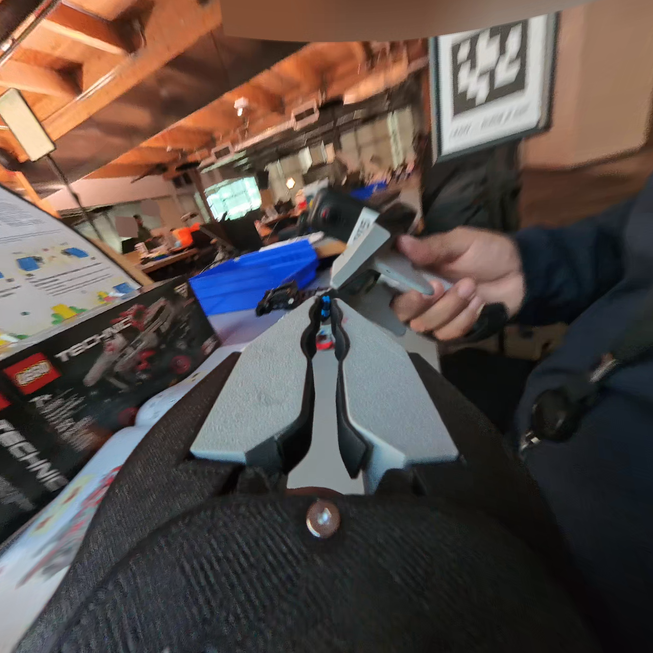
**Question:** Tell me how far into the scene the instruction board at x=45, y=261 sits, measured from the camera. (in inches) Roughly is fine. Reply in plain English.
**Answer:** From the lens, the instruction board at x=45, y=261 is about 18 inches away.

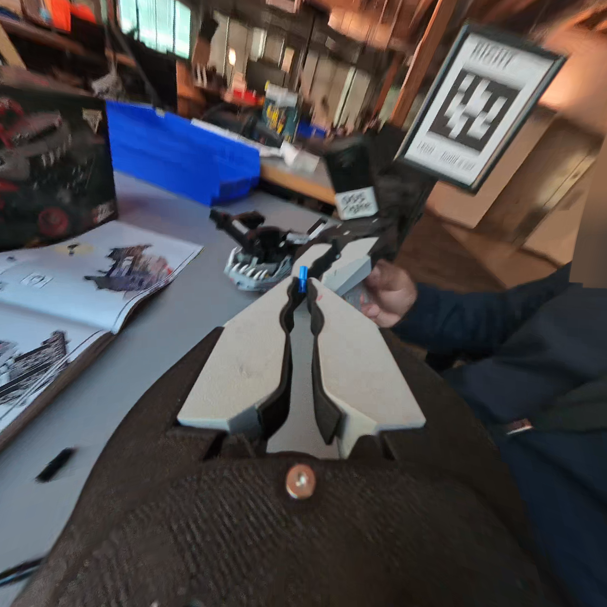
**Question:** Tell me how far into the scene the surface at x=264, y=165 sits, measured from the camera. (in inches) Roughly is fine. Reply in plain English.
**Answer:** From the lens, the surface at x=264, y=165 is about 26 inches away.

